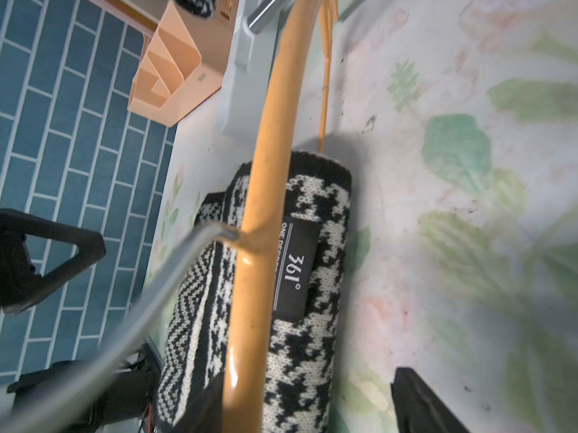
pixel (328, 76) z distance from camera - 9.0 inches
farther one between pixel (246, 18) and pixel (439, 241) - pixel (246, 18)
pixel (399, 379) / pixel (308, 298) distance - 2.7 inches
lens-to-pixel (308, 298) distance - 5.9 inches
lens-to-pixel (349, 111) distance - 8.1 inches
camera range to pixel (372, 9) - 8.2 inches
camera depth of pixel (399, 379) - 3.4 inches
